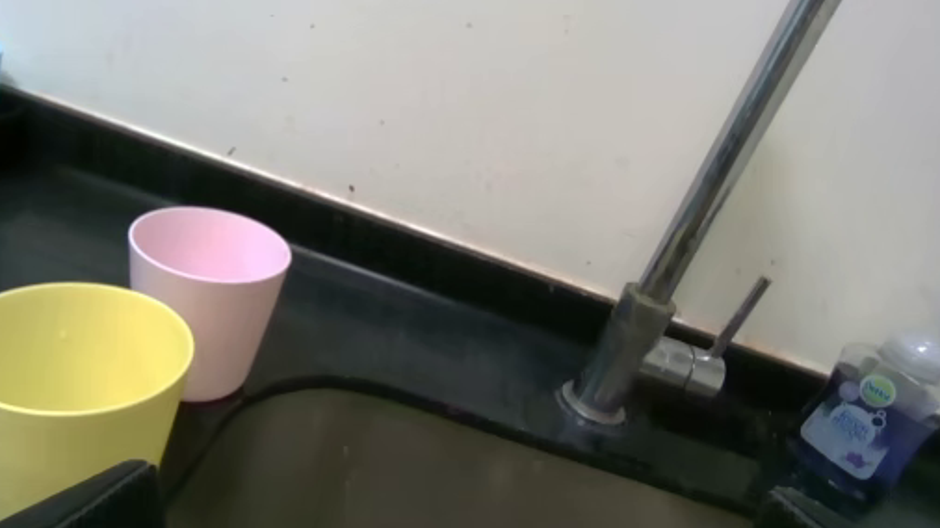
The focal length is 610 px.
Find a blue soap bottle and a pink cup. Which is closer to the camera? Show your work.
Blue soap bottle: at (881, 408), depth ≈ 44.1 cm
Pink cup: at (208, 259), depth ≈ 34.1 cm
Compare the depths: 34.1 < 44.1
Answer: pink cup
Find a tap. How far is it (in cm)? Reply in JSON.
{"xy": [634, 354], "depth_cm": 40.9}
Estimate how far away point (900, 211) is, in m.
0.467
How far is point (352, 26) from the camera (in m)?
0.449
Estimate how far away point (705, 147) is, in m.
0.463
